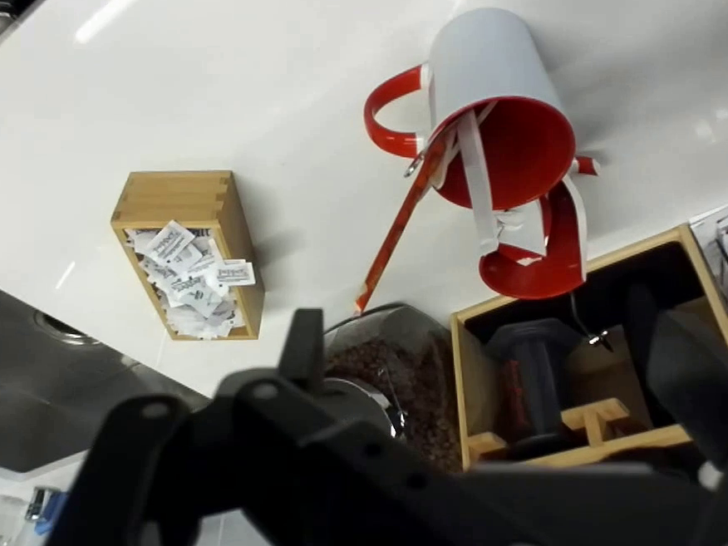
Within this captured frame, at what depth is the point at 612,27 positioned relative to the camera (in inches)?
16.41

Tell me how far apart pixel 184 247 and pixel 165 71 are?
0.137 meters

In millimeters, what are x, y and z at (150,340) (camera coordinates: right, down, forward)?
(-260, 82, 745)

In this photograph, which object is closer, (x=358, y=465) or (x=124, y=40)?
(x=358, y=465)

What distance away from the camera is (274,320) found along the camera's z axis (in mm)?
705

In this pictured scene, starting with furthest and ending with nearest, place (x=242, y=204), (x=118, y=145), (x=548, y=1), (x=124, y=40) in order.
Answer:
(x=242, y=204) > (x=118, y=145) > (x=124, y=40) > (x=548, y=1)

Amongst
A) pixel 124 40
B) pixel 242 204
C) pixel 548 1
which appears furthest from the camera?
pixel 242 204

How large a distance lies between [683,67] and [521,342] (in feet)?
1.026

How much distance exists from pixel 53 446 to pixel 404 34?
104.2 cm

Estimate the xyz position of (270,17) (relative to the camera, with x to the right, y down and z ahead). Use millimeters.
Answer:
(-64, -175, 417)

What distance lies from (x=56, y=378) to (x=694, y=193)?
2.844 feet

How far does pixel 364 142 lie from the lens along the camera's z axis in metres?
0.500

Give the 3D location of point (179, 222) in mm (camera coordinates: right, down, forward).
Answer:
(-147, -41, 489)

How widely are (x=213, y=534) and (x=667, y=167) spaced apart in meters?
0.807

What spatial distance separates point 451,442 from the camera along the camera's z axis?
0.624 metres

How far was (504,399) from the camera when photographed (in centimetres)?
65.6

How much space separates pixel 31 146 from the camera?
512mm

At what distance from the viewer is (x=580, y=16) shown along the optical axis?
16.18 inches

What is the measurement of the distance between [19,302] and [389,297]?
0.452 meters

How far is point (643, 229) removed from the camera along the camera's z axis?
573 mm

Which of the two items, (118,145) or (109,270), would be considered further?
(109,270)

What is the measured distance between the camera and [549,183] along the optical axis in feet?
1.259

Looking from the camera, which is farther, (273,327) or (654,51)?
(273,327)
